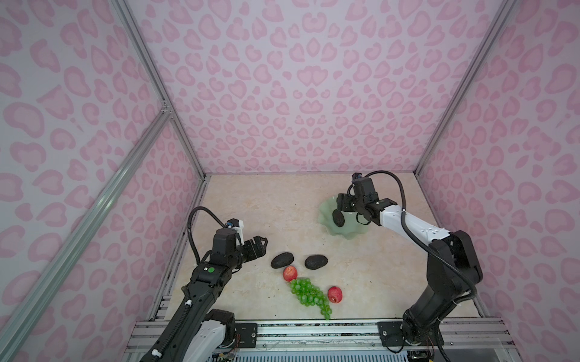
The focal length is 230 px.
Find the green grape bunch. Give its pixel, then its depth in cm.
(309, 295), 79.4 cm
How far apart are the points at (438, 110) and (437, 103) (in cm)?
4.0
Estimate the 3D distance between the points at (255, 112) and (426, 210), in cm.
91.7
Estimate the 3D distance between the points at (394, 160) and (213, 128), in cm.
93.6
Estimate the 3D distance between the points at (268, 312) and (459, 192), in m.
0.92
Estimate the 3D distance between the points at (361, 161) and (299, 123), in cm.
40.7
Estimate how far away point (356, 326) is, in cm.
77.5
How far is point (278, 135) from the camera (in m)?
1.09
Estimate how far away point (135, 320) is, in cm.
77.4
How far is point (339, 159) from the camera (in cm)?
120.2
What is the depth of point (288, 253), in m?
0.90
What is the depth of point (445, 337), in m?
0.74
